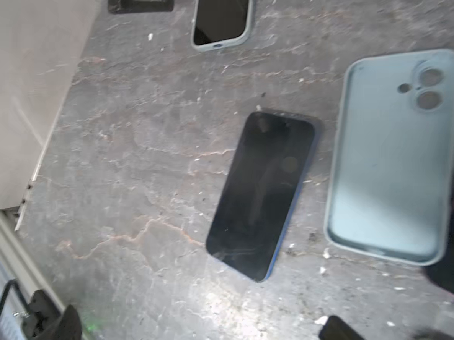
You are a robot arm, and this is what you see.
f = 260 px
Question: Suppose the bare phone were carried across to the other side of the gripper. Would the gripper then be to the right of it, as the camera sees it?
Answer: yes

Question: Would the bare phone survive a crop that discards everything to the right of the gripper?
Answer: no

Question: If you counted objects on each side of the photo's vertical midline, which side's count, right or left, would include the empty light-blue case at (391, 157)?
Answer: right

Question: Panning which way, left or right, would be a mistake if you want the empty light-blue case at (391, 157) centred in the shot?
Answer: left

